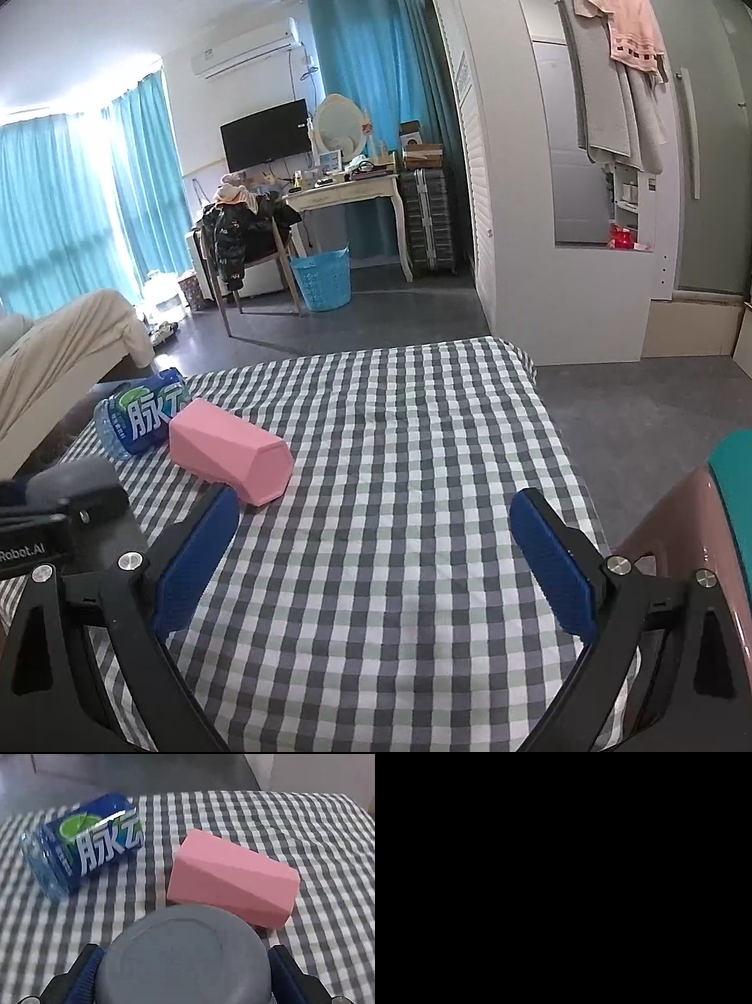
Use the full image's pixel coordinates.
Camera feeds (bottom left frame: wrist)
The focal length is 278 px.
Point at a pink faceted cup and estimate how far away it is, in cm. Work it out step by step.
Pixel: (233, 879)
Edge pixels: (173, 861), (295, 899)
Span in the image = sqrt((295 - 173)^2 + (899 - 861)^2) = 128 px
True span: about 9.7 cm
Depth = focal length * true span / span in the image = 278 * 9.7 / 128 = 21.1 cm
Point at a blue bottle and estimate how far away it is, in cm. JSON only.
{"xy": [84, 850], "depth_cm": 23.1}
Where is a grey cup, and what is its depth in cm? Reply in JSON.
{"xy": [184, 989], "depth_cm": 8.5}
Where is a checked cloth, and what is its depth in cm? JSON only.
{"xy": [352, 874], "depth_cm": 27.5}
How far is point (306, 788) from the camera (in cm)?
118.1
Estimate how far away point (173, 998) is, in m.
0.08
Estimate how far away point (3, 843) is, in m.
0.31
